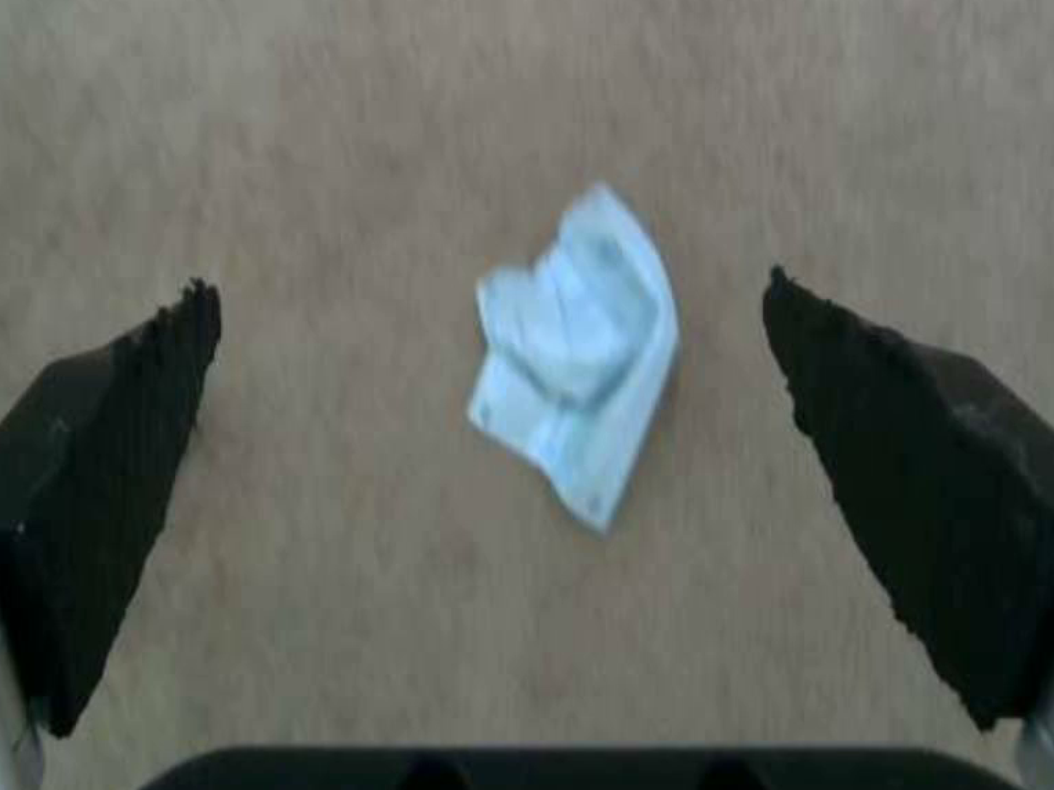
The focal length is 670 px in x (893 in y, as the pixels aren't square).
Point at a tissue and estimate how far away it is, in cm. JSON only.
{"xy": [577, 343], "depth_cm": 33.9}
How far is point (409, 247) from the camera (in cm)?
39.1
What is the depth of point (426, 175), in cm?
40.0
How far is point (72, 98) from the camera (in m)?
0.473
